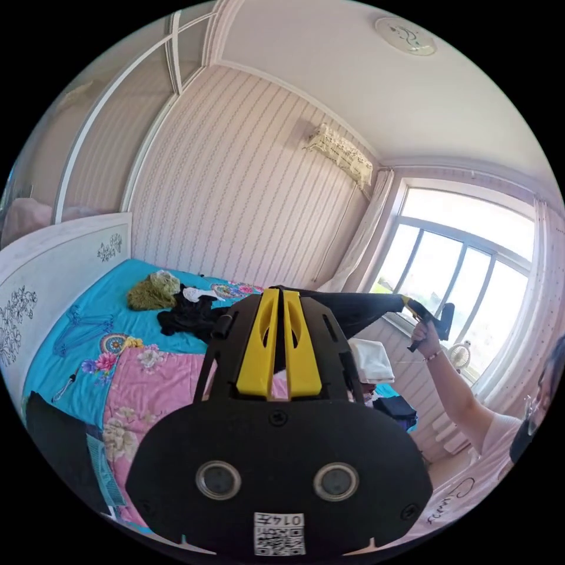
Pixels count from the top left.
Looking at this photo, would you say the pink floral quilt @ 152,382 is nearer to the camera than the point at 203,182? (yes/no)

Yes

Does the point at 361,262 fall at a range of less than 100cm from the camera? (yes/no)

No

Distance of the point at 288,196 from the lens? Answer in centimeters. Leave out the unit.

207.4

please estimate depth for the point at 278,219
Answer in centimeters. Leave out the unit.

217.0

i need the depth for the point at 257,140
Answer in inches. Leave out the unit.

62.2

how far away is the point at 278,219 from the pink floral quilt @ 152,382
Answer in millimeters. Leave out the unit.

2200

